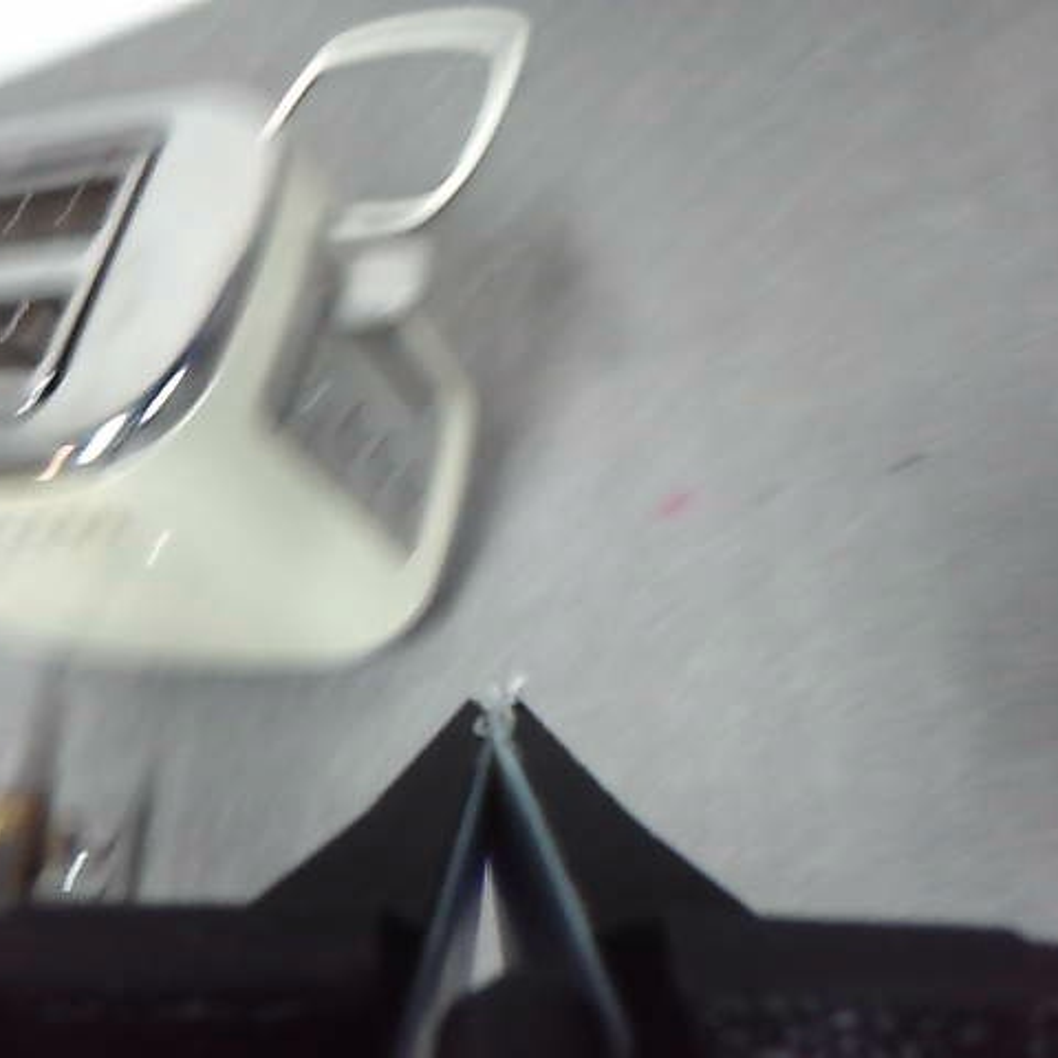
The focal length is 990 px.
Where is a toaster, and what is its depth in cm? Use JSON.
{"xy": [133, 406], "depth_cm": 27.0}
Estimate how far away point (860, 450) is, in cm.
38.1
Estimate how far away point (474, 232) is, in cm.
50.6
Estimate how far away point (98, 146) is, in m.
0.34
